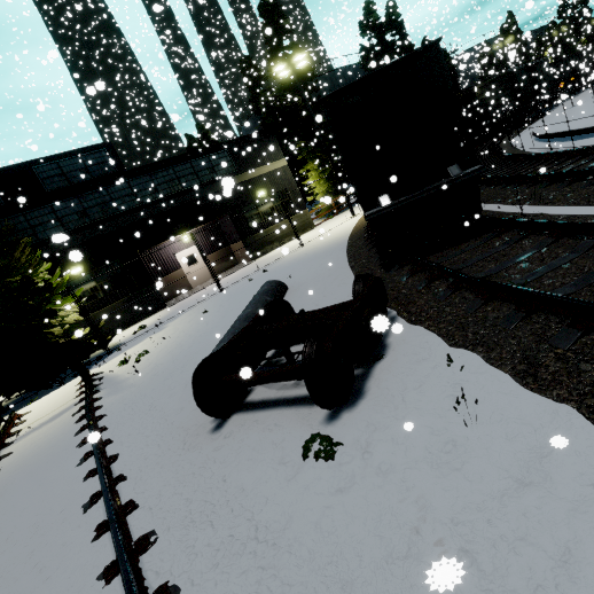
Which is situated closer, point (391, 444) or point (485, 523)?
point (485, 523)

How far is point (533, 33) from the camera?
6935 centimetres

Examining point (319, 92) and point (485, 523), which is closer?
point (485, 523)

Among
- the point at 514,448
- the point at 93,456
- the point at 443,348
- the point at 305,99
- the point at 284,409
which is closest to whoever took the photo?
the point at 514,448

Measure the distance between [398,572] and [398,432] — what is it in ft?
4.49

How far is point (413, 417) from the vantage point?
4.00 meters

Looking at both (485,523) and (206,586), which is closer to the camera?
(485,523)

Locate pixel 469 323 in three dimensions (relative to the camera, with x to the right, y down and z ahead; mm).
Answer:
(2443, 366, 5057)

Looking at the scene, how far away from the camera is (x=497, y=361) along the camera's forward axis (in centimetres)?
415

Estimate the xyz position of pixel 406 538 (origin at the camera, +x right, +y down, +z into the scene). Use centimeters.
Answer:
(84, 181, 287)

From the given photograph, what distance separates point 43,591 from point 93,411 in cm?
524

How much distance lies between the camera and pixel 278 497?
12.8 ft

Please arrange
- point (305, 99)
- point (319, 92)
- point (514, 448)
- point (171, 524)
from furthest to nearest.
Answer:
1. point (319, 92)
2. point (305, 99)
3. point (171, 524)
4. point (514, 448)

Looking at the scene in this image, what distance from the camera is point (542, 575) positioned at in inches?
88.3

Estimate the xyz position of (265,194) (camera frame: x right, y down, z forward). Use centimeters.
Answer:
(-213, -721, 2525)

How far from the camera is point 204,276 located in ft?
82.2

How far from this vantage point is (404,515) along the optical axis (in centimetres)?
304

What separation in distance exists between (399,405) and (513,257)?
386cm

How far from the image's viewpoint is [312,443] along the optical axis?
4121 mm

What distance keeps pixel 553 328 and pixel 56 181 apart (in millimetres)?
25338

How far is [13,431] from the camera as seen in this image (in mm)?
10634

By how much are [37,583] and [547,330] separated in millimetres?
6184

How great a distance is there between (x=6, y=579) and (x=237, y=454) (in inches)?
110
